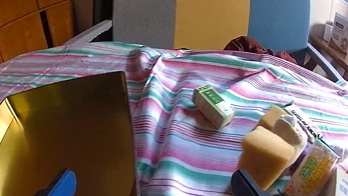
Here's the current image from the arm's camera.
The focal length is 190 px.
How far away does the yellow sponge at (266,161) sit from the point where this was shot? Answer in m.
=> About 0.154 meters
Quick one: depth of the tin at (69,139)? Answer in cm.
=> About 27.8 centimeters
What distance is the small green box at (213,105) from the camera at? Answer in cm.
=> About 27.4 centimeters
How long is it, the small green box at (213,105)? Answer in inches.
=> About 3.0 inches
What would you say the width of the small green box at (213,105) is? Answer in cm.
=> About 4.2 centimeters
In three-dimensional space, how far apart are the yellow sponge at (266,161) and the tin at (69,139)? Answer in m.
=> About 0.275 meters
